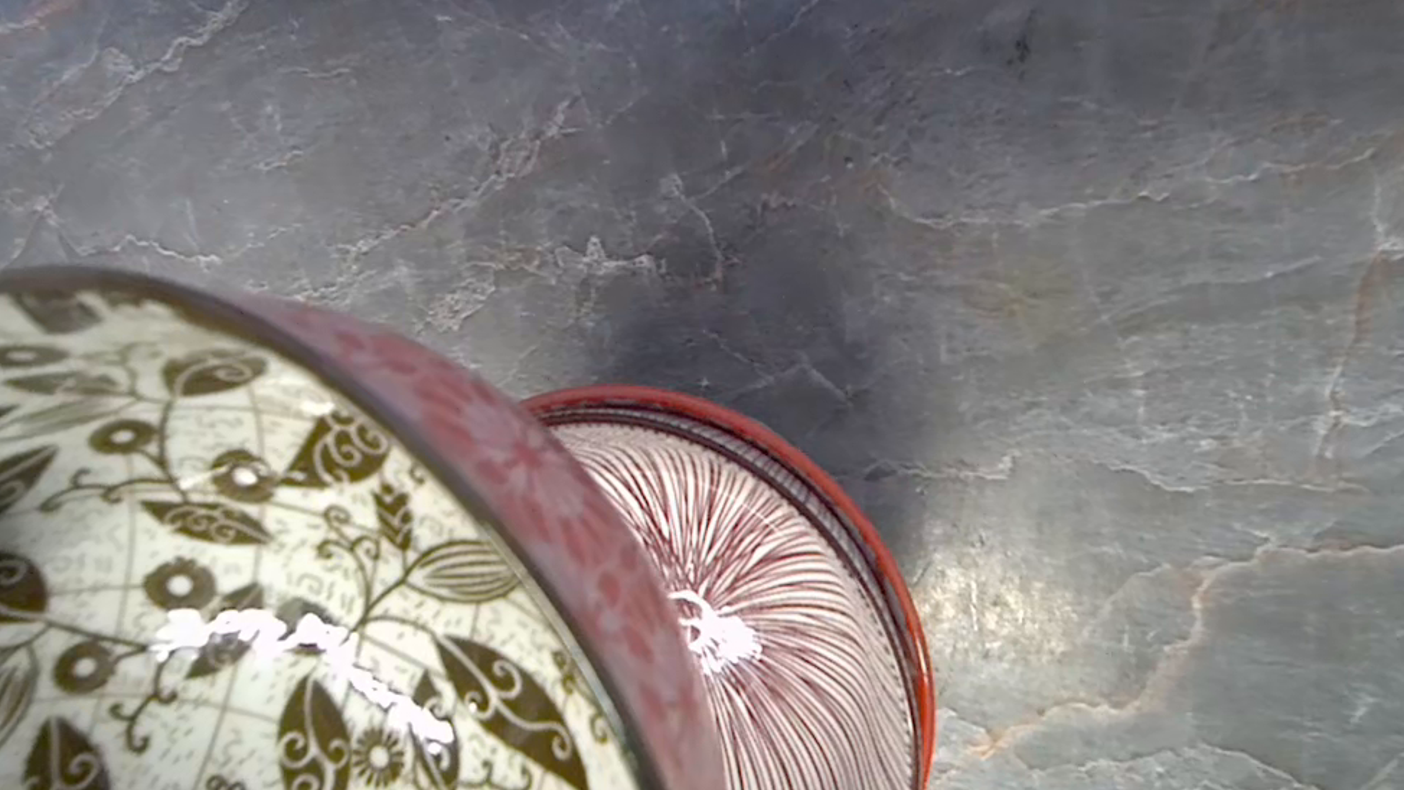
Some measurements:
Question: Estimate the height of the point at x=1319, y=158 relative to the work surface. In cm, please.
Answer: 0.0

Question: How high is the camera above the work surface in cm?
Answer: 23.2

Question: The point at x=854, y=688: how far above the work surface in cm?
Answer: 7.3

